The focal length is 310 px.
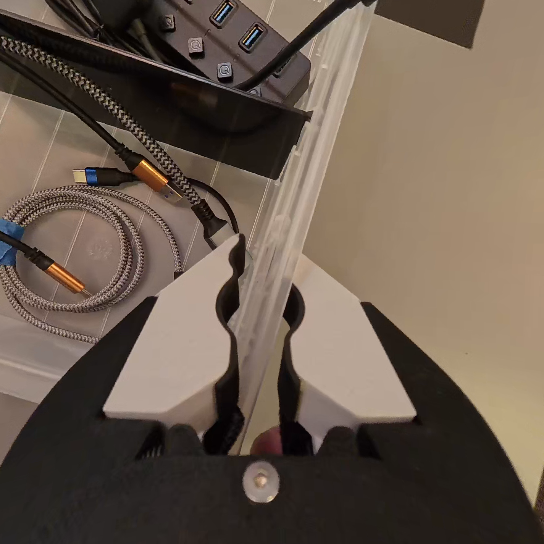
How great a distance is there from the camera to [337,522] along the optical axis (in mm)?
46

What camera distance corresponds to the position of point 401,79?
0.694 feet

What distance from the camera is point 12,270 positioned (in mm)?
175

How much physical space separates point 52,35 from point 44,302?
13.3cm

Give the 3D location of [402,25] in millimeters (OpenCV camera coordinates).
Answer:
(89, -170, 214)

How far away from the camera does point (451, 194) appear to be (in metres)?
0.209

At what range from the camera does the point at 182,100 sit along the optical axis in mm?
136

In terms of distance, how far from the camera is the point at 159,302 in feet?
0.300

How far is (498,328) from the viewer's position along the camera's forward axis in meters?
0.205

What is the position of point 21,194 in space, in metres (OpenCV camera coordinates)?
(-0.157, -0.048, 0.186)

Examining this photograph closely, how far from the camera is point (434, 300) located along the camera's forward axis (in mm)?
203

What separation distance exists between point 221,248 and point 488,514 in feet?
0.329

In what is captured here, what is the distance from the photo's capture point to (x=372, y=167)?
206mm

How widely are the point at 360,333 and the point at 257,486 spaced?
46 mm

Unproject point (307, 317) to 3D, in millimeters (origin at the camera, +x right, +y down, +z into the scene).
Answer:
(10, 13, 89)

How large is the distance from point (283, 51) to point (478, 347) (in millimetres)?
204

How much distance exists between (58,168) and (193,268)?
149mm

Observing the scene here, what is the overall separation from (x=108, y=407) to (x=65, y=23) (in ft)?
0.800
